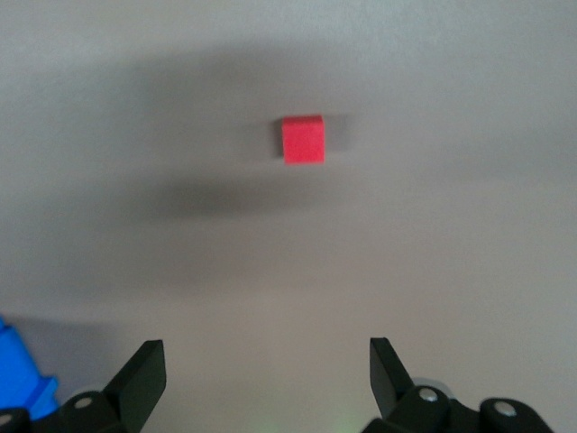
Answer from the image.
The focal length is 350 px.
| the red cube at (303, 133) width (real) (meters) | 0.035 |
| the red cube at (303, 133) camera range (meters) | 0.300 |
